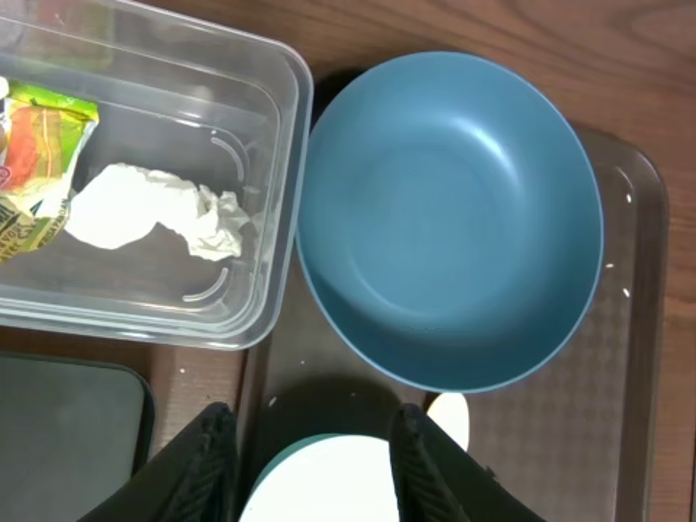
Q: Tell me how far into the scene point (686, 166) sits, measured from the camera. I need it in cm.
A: 41.2 cm.
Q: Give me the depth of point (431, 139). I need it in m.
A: 0.332 m.
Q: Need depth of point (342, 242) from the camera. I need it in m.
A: 0.308 m.
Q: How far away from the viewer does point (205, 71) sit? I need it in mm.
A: 282 mm.
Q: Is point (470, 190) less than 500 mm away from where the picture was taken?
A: Yes.
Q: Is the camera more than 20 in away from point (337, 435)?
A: No.
